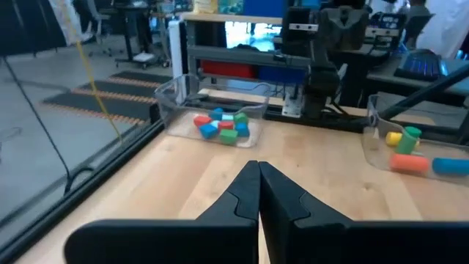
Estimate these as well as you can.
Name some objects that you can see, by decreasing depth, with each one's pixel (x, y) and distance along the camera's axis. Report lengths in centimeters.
1. black floor mat: [127, 75], 358.0 cm
2. black floor mat: [122, 89], 307.8 cm
3. black floor mat: [139, 111], 250.1 cm
4. red storage bin: [242, 67], 245.4 cm
5. black keyboard: [419, 67], 96.6 cm
6. clear plastic bin: [177, 98], 66.1 cm
7. red block: [198, 121], 54.6 cm
8. blue block: [208, 131], 54.6 cm
9. green block: [227, 136], 54.0 cm
10. red block: [222, 125], 53.9 cm
11. blue block: [242, 129], 53.5 cm
12. green block: [241, 117], 52.8 cm
13. clear plastic bin: [377, 153], 51.3 cm
14. yellow cylinder: [393, 138], 49.5 cm
15. green cylinder: [407, 144], 48.2 cm
16. orange cylinder: [403, 163], 47.4 cm
17. blue cylinder: [452, 166], 45.9 cm

